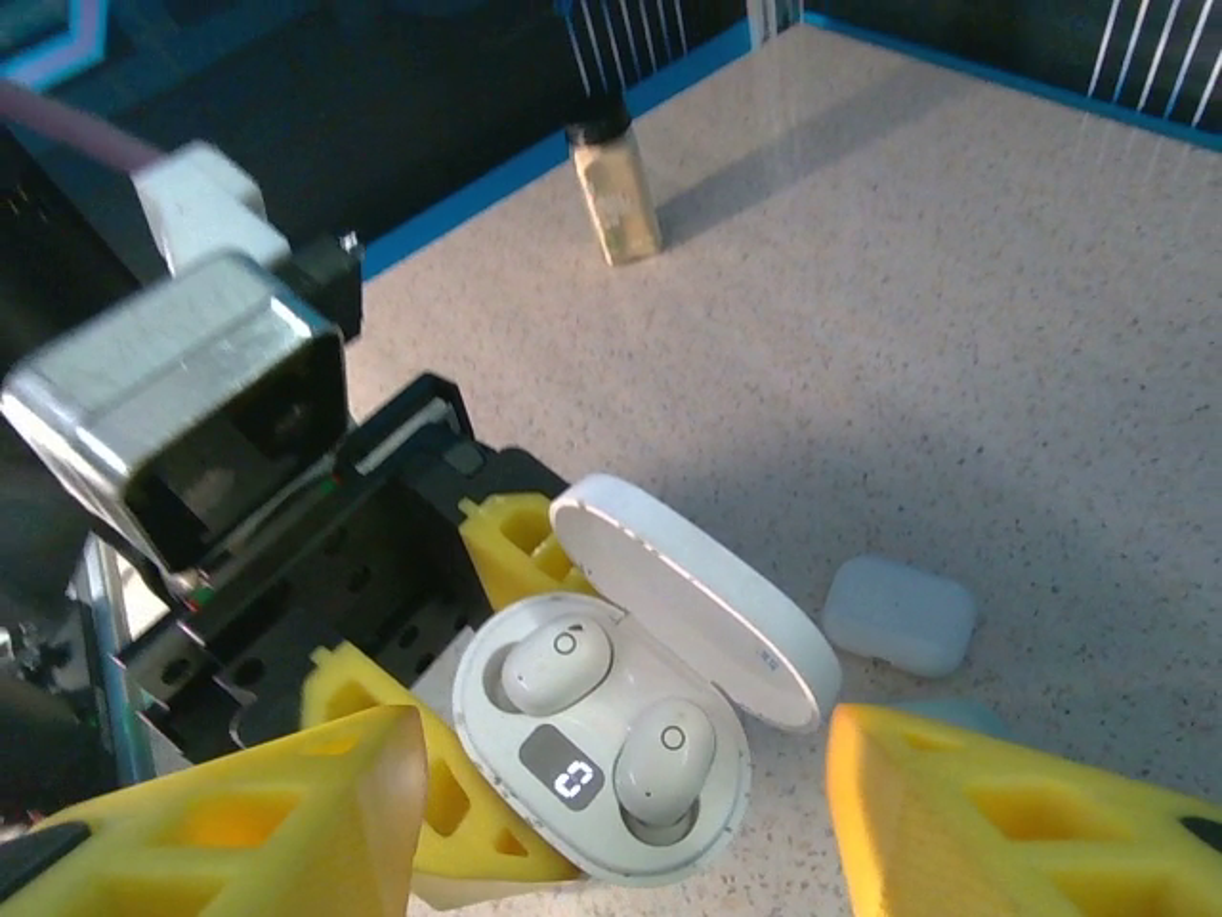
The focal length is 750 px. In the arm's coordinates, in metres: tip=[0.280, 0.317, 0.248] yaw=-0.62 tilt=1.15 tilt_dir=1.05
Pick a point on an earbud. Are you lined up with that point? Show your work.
Earbud: at (562, 660)
Spot straight below the gripper: (679, 823)
Offset right in the picture ≈ -0.019 m
Offset up in the picture ≈ 0.026 m
Picture right, in the arm's axes = (cos(yaw), sin(yaw)) = (cos(-0.62), sin(-0.62)) = (0.814, -0.581)
Picture up, in the arm's axes = (-sin(yaw), cos(yaw)) = (0.581, 0.814)
Move = offset right × picture right + offset up × picture up = -0.019 × (0.814, -0.581) + 0.026 × (0.581, 0.814) = (0.000, 0.032) m
New position = tip + move = (0.280, 0.317) + (0.000, 0.032) = (0.280, 0.349) m
Length of the move = √(0.000² + 0.032²) = 0.032 m
Lined up (within 0.02 m)? 0.032 ≥ 0.02, so no
